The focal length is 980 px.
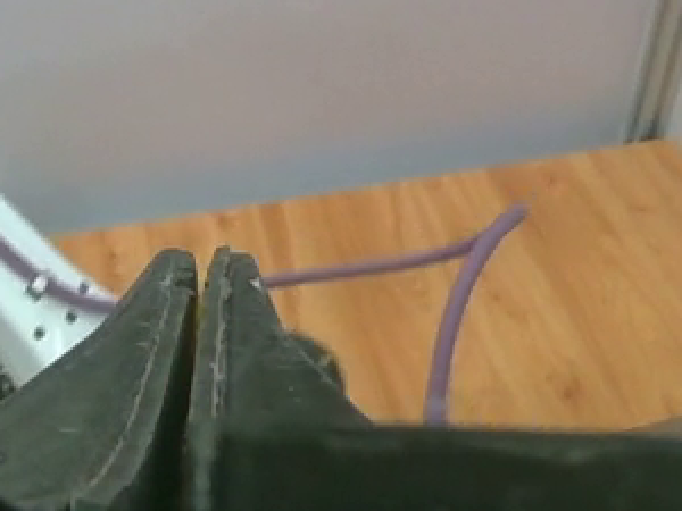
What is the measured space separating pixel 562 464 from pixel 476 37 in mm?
989

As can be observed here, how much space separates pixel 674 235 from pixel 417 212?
0.249 m

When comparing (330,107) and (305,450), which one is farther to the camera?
(330,107)

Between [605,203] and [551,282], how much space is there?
12.9 centimetres

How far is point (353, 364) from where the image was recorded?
2.902 feet

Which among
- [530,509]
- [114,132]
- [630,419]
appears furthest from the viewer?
[114,132]

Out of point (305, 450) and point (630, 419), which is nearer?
point (305, 450)

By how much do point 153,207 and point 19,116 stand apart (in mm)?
186

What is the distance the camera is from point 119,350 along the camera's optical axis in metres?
0.101

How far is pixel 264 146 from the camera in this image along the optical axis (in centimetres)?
102.4

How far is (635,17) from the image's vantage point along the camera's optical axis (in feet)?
3.359

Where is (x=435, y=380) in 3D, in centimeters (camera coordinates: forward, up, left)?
(85.3, -10.3, -7.7)

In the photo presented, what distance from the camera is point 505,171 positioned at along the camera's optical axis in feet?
3.488

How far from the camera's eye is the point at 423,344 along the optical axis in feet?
2.963

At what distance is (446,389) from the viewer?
866 mm

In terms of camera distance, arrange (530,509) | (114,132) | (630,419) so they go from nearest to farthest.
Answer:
1. (530,509)
2. (630,419)
3. (114,132)

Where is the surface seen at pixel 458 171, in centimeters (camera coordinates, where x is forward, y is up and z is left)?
(107.2, 9.3, -12.4)

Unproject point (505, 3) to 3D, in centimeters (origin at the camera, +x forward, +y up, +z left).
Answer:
(97.1, 25.1, -16.2)

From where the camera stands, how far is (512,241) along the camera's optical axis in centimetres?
99.2

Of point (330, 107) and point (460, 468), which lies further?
point (330, 107)

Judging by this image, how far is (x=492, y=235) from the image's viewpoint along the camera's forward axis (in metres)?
0.987

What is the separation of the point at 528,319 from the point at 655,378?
0.116m

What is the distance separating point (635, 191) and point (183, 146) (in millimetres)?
468
